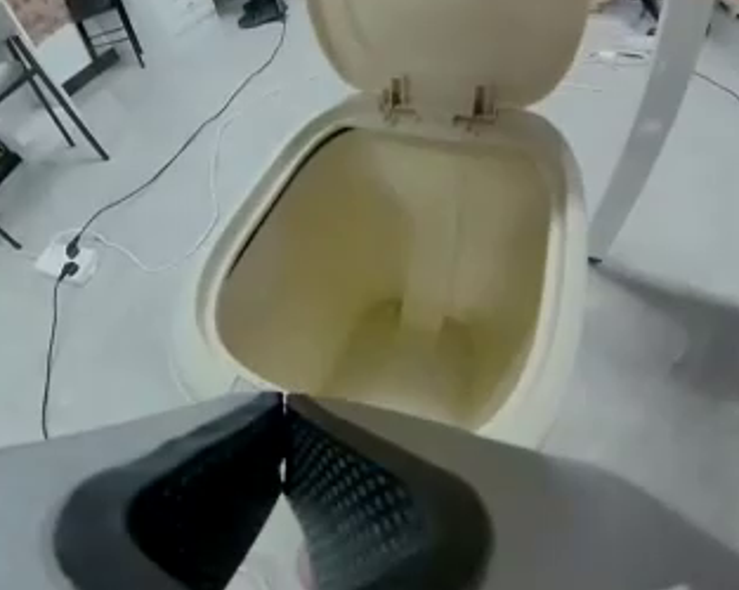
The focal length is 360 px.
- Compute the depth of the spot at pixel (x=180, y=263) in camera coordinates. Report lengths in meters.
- Roughly 0.692 meters from the viewpoint.
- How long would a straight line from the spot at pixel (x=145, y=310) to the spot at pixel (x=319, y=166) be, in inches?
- ~22.6 inches
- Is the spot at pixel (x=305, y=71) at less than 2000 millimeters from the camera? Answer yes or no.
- Yes.
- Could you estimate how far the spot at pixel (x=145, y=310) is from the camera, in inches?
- Roughly 25.2 inches.
